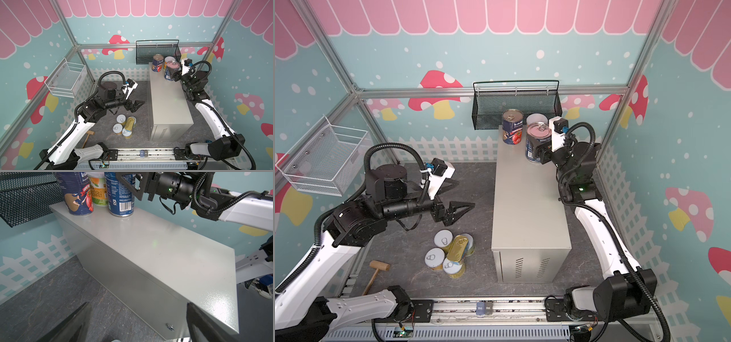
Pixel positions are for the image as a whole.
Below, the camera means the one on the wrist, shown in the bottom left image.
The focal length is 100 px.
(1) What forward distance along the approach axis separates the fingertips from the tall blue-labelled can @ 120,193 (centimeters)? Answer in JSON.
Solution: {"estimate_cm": 24.7}
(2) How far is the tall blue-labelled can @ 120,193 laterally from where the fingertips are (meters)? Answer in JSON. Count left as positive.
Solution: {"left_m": 0.046}
